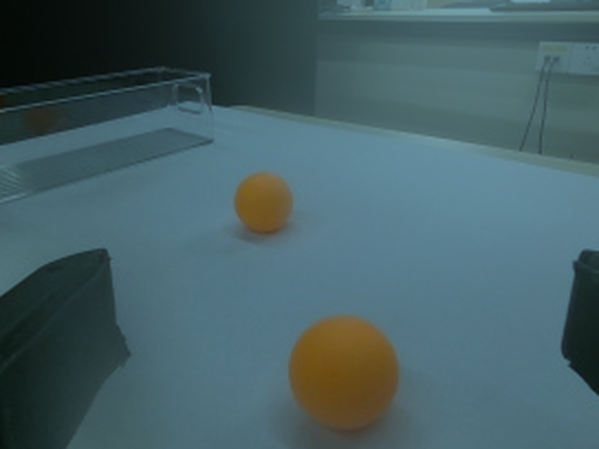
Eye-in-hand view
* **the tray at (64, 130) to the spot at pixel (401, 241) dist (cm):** 29.7
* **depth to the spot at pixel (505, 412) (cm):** 18.0
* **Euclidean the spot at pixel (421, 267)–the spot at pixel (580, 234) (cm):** 11.5
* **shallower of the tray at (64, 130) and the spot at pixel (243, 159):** tray at (64, 130)
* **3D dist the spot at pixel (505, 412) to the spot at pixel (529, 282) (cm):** 10.0
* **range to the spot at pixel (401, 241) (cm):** 30.8
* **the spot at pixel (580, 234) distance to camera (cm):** 30.7
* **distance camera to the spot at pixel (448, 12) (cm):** 156.7
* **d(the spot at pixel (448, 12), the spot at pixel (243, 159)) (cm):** 137.4
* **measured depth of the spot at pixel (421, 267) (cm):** 27.8
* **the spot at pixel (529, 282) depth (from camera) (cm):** 26.0
